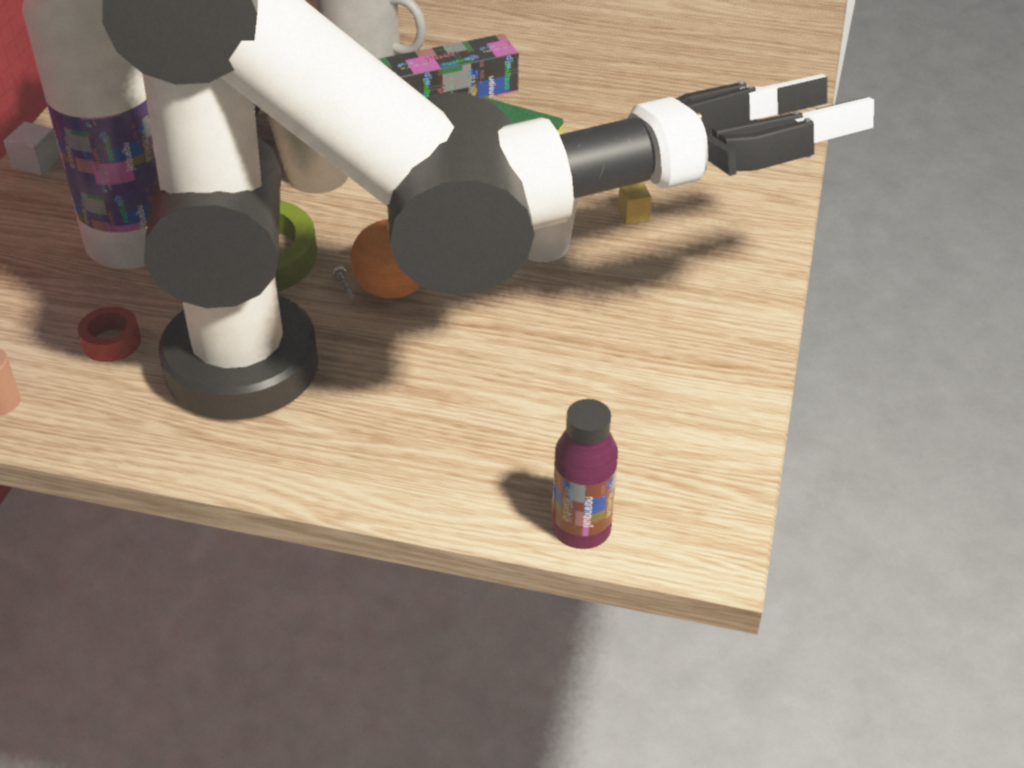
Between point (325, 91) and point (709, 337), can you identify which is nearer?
point (325, 91)

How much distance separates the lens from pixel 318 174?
4.191 ft

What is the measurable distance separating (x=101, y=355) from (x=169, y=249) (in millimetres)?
192

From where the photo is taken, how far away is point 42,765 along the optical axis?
5.607ft

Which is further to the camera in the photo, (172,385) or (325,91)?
(172,385)

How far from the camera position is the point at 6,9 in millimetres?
1810

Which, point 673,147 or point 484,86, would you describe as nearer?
point 673,147

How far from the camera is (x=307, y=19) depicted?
0.881 meters

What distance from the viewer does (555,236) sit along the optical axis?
3.954 ft

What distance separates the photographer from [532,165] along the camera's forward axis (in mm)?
913

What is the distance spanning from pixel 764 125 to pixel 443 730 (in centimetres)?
103.8

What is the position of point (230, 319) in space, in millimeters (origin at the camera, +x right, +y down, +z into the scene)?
(-211, -48, 1043)

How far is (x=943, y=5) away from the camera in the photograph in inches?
120.66

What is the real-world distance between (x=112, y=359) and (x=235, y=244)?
216 mm

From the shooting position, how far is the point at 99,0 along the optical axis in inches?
41.56

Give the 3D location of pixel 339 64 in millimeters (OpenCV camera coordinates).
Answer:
(-109, -202, 881)

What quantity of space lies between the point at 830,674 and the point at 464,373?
910mm
